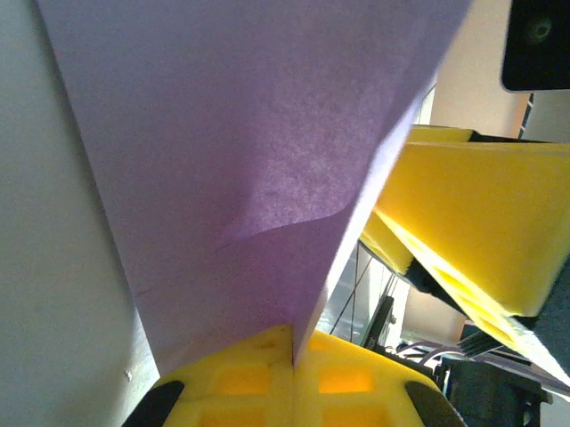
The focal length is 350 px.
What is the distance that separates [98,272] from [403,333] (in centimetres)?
75.2

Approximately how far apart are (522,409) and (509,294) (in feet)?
1.01

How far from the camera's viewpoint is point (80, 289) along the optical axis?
0.07m

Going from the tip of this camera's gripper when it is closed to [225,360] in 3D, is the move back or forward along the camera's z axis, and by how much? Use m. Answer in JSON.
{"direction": "back", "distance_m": 0.022}

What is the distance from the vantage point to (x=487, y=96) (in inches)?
18.53

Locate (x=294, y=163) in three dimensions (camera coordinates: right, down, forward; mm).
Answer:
(2, -10, 69)

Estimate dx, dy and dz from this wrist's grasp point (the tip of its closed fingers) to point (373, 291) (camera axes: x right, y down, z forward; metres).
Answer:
(0.087, 0.040, 0.252)

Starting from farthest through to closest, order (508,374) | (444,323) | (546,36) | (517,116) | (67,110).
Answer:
(444,323)
(517,116)
(508,374)
(546,36)
(67,110)

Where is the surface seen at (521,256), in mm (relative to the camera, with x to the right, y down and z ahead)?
(46, 8, 67)

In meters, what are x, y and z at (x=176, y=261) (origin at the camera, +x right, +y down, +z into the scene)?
(-0.023, 0.010, 0.077)

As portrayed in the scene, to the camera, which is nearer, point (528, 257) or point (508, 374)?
point (528, 257)

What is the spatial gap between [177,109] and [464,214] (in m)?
0.06

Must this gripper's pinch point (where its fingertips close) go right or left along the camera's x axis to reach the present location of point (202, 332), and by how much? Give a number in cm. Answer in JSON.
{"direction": "left", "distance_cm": 2.1}

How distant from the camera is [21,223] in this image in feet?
0.18

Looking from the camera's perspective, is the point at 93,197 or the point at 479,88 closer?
the point at 93,197

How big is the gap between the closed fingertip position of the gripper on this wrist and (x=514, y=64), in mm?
131

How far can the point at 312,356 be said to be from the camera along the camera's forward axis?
7.4 cm

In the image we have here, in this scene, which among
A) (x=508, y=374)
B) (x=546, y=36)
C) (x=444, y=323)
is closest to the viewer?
(x=546, y=36)

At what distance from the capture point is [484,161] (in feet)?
0.23

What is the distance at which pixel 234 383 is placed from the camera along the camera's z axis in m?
0.07

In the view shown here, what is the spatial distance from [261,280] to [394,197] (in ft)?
0.11

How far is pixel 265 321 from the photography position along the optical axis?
0.08m

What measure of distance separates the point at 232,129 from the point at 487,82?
510 millimetres

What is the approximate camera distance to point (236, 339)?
8.7 cm

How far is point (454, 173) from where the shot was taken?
0.234 ft

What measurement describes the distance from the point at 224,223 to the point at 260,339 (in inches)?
1.14

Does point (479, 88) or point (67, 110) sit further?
point (479, 88)
